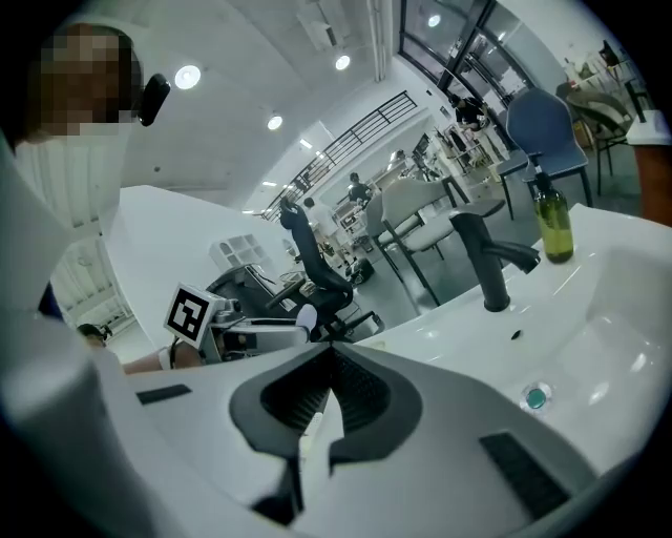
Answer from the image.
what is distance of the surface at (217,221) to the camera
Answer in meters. About 2.816 meters.
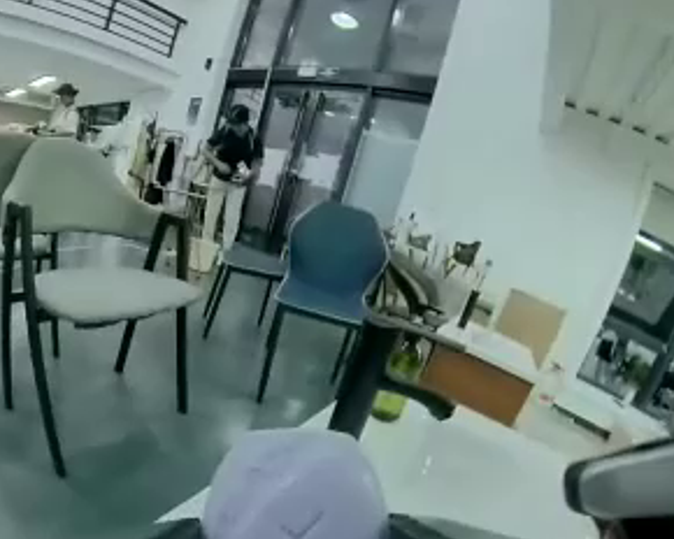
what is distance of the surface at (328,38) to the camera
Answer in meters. About 4.550 meters.
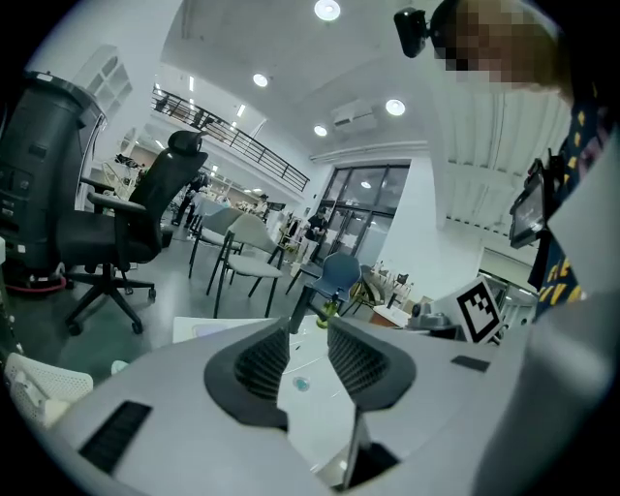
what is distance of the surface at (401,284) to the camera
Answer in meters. About 2.629 meters.
